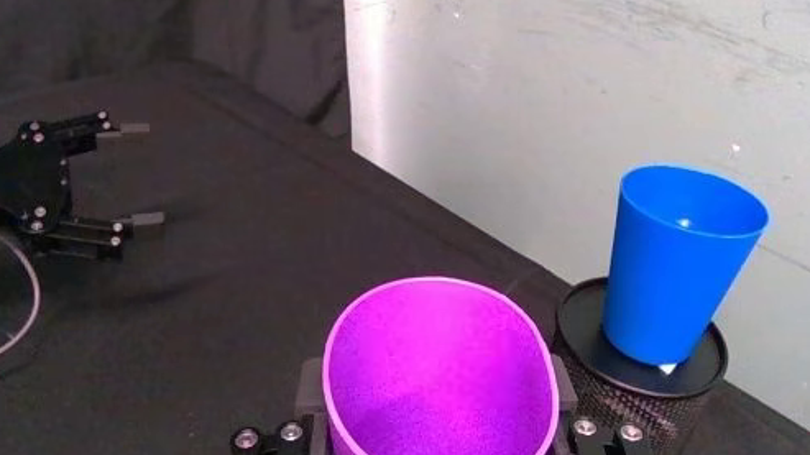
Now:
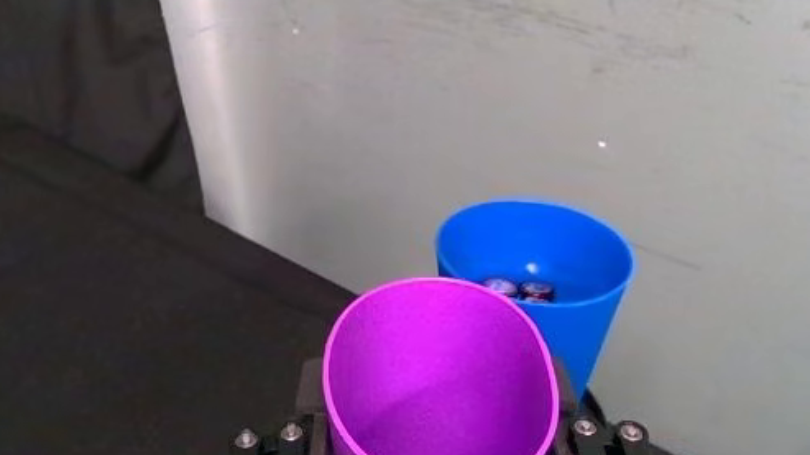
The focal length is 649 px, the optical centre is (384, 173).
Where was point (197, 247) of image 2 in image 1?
[371, 189]
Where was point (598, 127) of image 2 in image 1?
[735, 130]
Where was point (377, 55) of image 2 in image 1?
[531, 44]
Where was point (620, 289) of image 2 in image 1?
[755, 235]
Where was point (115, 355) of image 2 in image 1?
[313, 260]
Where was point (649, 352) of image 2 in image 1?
[754, 345]
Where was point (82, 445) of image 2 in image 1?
[294, 318]
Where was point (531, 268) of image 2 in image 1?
[683, 223]
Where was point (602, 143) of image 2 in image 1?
[735, 146]
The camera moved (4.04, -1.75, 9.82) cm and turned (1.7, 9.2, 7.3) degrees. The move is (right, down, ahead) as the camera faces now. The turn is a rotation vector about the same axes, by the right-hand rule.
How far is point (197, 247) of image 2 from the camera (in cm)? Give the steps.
Same point in image 1: (371, 189)
Lens distortion: small
Corrected for the turn = (371, 189) rotated by (-1.7, -9.2, -7.3) degrees = (269, 217)
Parallax in x = 269 − 197 = 72 px
Pixels from centre = 269 − 384 = -115 px
Depth = (focal length × move right − pixels from centre × move ahead) ÷ parallax = (649 × 4.04 − (-115) × 9.82) ÷ 72 = (2621.96 − (-1129.3)) ÷ 72 = 3751.26 ÷ 72 = 52.1 cm
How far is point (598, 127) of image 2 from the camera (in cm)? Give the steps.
Same point in image 1: (735, 130)
Lens distortion: small
Corrected for the turn = (735, 130) rotated by (-1.7, -9.2, -7.3) degrees = (603, 117)
Parallax in y = 117 − 127 = -10 px
Pixels from centre = 117 − 173 = -56 px
Depth = (focal length × move down − pixels from centre × move ahead) ÷ parallax = (649 × (-1.75) − (-56) × 9.82) ÷ (-10) = (-1135.75 − (-549.92)) ÷ (-10) = -585.83 ÷ (-10) = 58.6 cm
